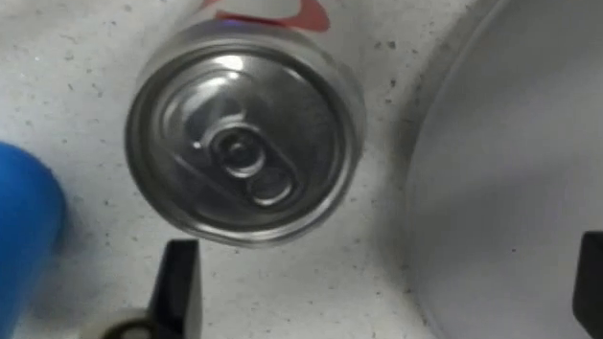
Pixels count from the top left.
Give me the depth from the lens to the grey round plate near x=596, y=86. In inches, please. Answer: 10.0 inches.
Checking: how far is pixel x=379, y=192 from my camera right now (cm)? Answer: 28.6 centimetres.
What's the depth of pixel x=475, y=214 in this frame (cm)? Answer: 28.3 centimetres.
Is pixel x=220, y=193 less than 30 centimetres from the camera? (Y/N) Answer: Y.
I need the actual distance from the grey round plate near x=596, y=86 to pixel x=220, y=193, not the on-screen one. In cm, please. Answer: 15.6 centimetres.
